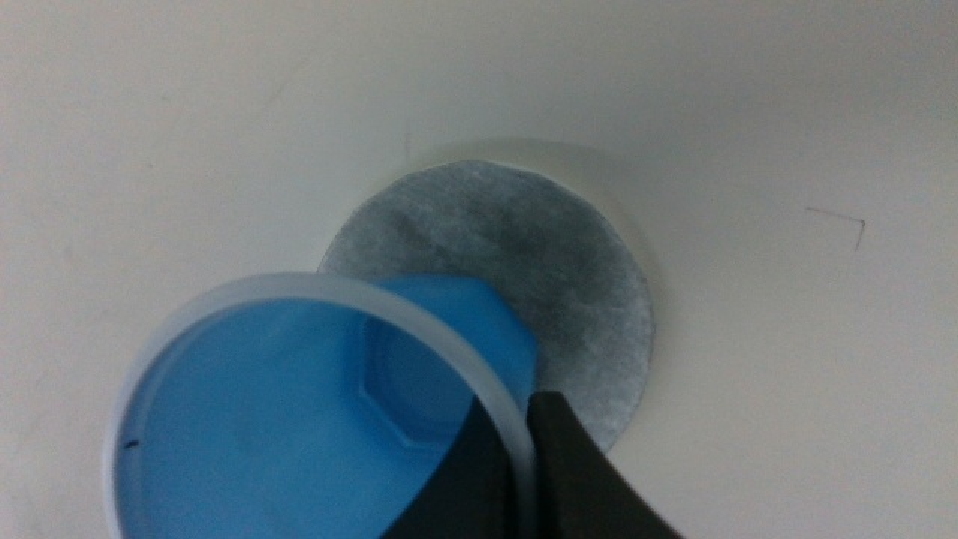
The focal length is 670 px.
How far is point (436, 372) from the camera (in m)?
0.177
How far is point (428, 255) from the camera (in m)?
0.174
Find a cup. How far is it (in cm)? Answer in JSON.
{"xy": [270, 427], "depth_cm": 16.3}
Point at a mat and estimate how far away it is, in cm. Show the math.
Pixel: (523, 256)
Edges: (382, 190), (650, 360)
Size in the image = √((650 - 382)² + (360 - 190)²) = 317 px
Actual size ≈ 8.1 cm
Depth = focal length · actual size / size in the image = 670 · 8.1 / 317 = 17.1 cm
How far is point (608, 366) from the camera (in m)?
0.172
